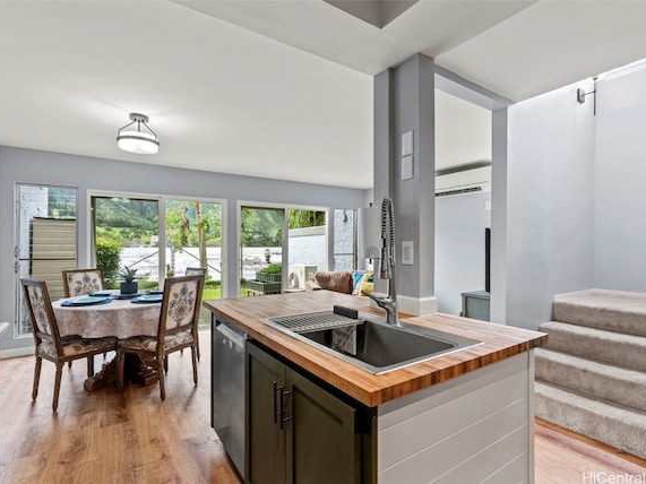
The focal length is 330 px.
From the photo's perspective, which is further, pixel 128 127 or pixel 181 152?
pixel 181 152

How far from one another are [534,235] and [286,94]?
227cm

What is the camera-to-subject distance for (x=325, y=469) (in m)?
1.01

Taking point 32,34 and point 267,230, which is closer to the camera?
point 32,34

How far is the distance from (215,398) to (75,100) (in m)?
2.50

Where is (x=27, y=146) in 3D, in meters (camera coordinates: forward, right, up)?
(3.70, -3.40, 1.10)

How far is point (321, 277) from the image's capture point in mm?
5818

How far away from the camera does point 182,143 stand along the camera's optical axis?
3695mm

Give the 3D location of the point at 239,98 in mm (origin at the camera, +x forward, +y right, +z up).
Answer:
(2609, -670, 1140)

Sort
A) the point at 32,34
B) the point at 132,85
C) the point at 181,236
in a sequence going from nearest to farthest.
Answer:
the point at 32,34
the point at 132,85
the point at 181,236

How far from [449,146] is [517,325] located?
2303mm

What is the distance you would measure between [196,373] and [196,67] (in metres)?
2.49

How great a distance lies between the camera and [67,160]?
4006 mm

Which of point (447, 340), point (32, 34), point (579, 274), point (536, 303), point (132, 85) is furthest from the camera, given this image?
point (579, 274)

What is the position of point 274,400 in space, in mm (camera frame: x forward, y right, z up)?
(1261, -188, -609)

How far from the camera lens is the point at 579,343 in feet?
8.55

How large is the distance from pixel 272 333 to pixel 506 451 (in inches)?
38.0

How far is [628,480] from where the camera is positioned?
5.87 ft

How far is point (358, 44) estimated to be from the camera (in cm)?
174

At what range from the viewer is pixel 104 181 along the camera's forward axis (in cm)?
425

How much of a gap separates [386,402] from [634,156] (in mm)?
3815

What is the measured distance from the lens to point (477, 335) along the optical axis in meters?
1.37

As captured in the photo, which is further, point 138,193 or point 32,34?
point 138,193
